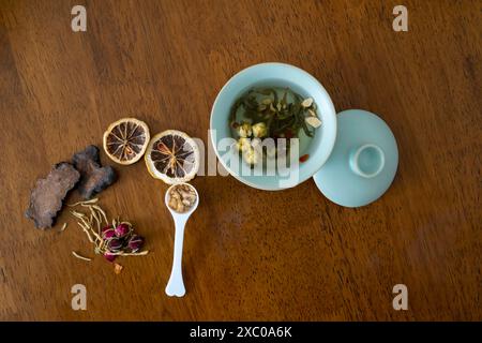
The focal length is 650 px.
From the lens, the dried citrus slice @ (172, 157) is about 0.566 m away.
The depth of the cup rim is 0.522 m.
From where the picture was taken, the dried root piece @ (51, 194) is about 0.570 m away.
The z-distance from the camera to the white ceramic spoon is 0.559 m.
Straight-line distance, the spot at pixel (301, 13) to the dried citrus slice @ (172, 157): 0.171 m.
